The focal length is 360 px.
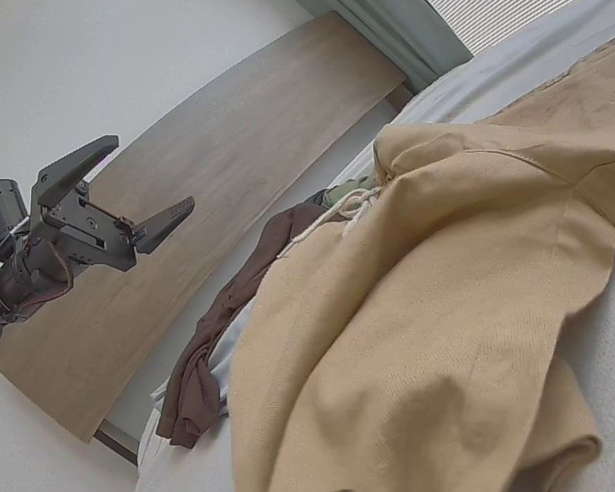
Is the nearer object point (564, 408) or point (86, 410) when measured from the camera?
point (564, 408)

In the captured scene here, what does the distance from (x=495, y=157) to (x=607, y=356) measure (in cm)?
9.0

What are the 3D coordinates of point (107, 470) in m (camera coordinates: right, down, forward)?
(-0.523, 0.509, 0.748)

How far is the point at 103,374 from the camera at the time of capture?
2.581 ft

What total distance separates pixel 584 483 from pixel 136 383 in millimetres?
974

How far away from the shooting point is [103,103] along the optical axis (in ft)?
3.28

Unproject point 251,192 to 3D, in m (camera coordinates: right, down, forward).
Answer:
(-0.155, -0.146, 1.012)

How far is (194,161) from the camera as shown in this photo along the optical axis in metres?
0.99

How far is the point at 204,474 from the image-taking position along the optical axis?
0.954ft

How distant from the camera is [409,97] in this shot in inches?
51.19

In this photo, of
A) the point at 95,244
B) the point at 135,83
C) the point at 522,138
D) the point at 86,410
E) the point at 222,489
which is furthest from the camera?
the point at 135,83

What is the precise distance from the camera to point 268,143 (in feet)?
3.50

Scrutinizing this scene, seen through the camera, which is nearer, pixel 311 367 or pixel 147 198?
pixel 311 367

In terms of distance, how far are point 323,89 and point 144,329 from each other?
0.89m

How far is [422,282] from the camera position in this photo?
4.86 inches

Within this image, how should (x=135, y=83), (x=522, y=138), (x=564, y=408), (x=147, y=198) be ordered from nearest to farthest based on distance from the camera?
(x=564, y=408) < (x=522, y=138) < (x=147, y=198) < (x=135, y=83)

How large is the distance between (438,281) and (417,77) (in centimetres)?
134.2

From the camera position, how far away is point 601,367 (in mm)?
79

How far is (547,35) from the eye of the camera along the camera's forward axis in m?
0.47

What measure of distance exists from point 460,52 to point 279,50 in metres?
0.60

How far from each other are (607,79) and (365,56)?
4.001ft

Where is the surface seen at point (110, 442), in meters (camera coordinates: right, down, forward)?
(-0.497, 0.435, 0.757)

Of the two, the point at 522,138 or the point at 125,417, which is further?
the point at 125,417
